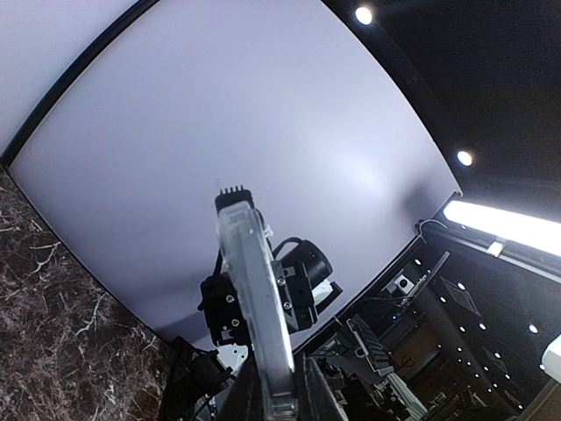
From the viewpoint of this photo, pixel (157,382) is 55 centimeters away.
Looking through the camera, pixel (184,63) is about 67 centimeters away.
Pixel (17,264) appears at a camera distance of 44 centimeters.
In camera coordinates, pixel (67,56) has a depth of 57 centimeters.
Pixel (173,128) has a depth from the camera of 70 centimeters.
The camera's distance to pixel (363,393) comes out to 308 centimeters.
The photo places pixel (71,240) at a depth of 69 centimeters.
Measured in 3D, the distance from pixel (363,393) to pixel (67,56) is 395 centimeters.
